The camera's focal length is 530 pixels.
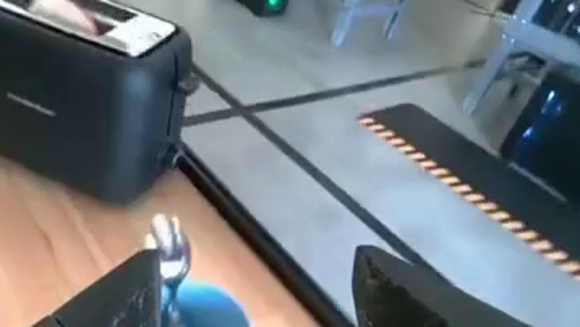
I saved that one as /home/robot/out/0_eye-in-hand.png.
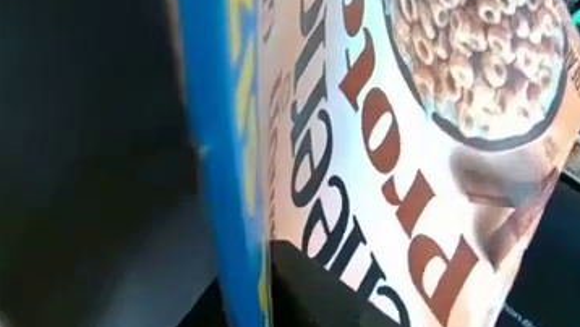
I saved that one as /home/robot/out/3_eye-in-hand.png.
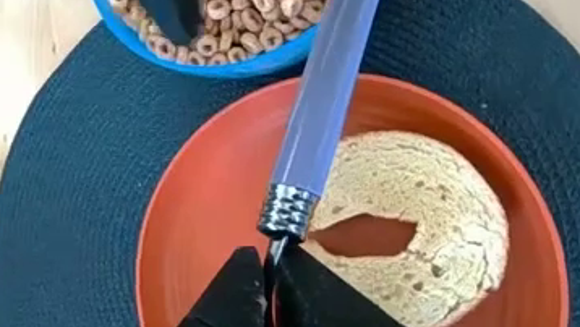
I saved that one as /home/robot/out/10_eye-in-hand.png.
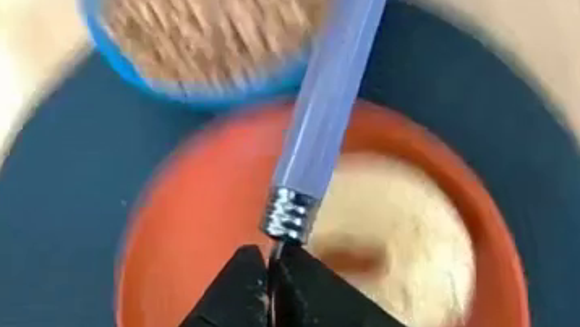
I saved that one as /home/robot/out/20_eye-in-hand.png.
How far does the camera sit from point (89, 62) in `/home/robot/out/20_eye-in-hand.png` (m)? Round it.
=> 0.4 m.
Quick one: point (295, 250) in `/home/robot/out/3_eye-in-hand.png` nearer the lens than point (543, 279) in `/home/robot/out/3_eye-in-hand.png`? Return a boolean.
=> True
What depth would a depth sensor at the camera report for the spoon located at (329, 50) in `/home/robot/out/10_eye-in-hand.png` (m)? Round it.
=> 0.1 m.
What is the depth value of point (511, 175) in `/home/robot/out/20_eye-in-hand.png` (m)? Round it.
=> 0.3 m.
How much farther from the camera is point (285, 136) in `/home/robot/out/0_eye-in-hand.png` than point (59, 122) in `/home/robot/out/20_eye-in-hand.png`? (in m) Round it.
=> 2.1 m.
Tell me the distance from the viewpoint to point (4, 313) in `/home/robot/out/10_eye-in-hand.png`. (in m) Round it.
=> 0.3 m.
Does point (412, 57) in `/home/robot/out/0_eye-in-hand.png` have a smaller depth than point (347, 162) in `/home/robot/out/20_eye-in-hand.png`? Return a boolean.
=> False
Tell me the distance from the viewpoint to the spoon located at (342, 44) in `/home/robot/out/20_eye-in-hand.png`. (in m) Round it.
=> 0.1 m.
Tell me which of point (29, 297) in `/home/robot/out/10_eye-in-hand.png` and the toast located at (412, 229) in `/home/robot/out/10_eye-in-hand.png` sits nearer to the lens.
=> The toast located at (412, 229) in `/home/robot/out/10_eye-in-hand.png`.
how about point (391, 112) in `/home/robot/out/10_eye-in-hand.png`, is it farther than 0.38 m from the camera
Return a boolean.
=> False
